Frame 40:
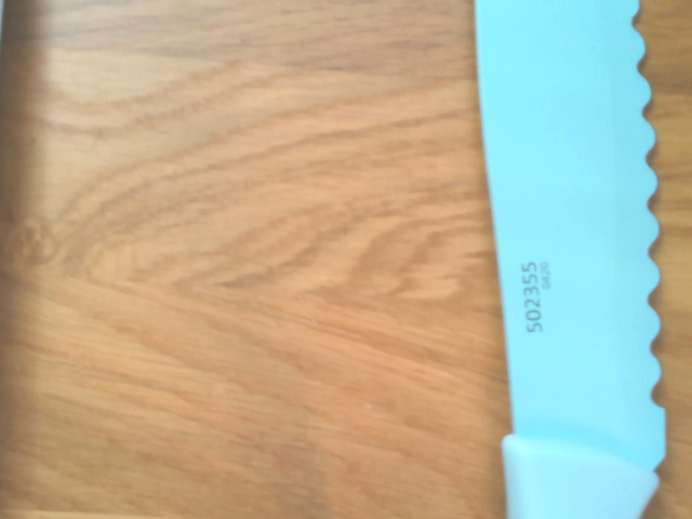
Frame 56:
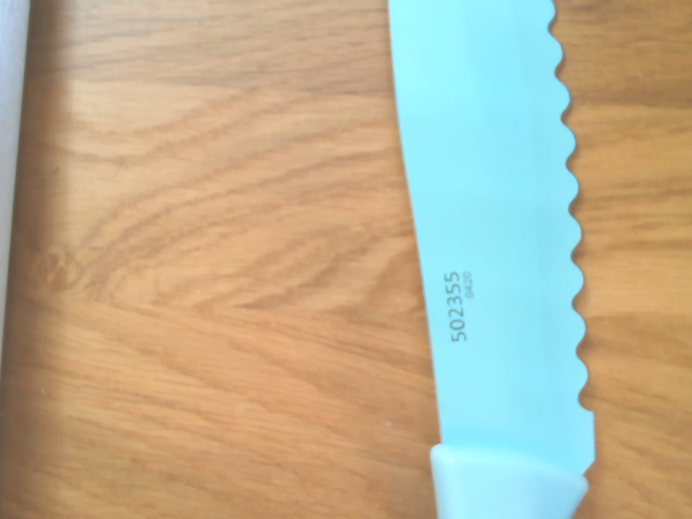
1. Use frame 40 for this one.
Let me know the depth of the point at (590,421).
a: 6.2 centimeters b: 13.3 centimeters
b
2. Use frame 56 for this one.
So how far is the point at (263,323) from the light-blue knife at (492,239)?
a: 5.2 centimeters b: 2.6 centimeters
a
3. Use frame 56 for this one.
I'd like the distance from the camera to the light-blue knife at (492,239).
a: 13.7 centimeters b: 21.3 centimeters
a
